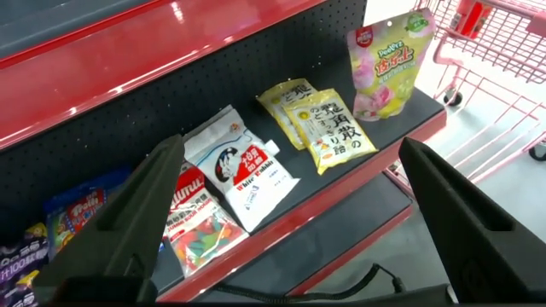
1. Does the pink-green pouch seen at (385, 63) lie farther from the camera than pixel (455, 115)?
No.
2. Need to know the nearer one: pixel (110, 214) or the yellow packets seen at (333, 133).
Pixel (110, 214) is closer.
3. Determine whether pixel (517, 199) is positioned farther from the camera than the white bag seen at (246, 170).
Yes.
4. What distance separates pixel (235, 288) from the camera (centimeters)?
Approximately 82.0 centimeters.
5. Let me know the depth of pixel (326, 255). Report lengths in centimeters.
Approximately 86.5 centimeters.
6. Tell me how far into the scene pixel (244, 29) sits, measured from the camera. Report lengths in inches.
I'd estimate 7.6 inches.
